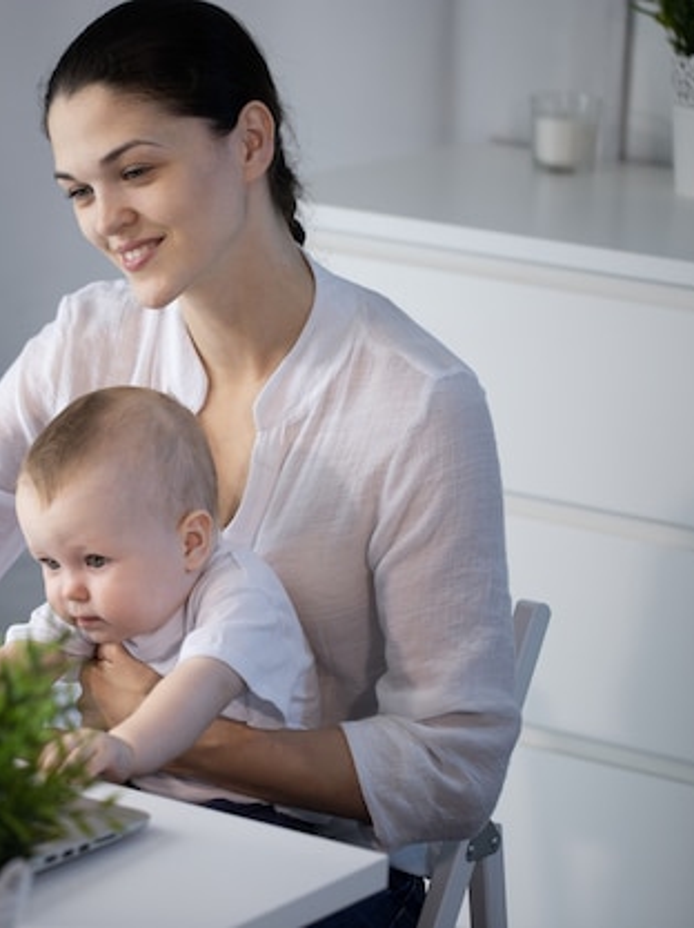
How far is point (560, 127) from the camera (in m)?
4.447
